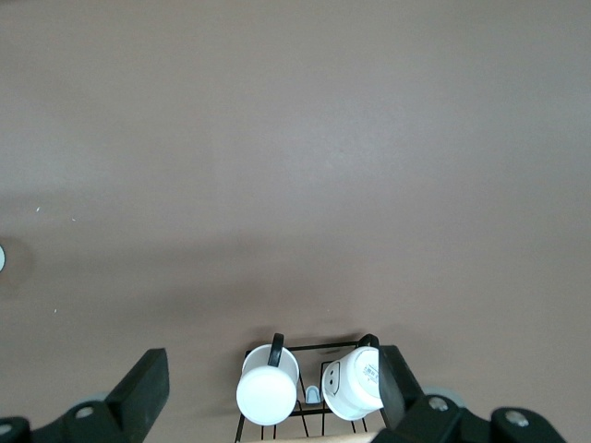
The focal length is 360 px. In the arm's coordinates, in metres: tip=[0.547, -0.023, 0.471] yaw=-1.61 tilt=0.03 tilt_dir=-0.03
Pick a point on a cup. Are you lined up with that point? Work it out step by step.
Cup: pixel (268, 385)
Spot straight below the gripper: (289, 233)
Gap right in the image ≈ -0.031 m
Gap up in the image ≈ -0.199 m
Image right, in the arm's axes = (cos(yaw), sin(yaw)) = (cos(-1.61), sin(-1.61)) = (-0.039, -0.999)
Image up, in the arm's axes = (-sin(yaw), cos(yaw)) = (0.999, -0.039)
Move = gap right × image right + gap up × image up = -0.031 × (-0.039, -0.999) + (-0.199) × (0.999, -0.039) = (-0.198, 0.039) m
Goal = tip + move = (0.547, -0.023) + (-0.198, 0.039) = (0.349, 0.016) m
Length of the move = √((-0.198)² + 0.039²) = 0.202 m
Lined up (within 0.02 m)? 0.202 ≥ 0.02, so no
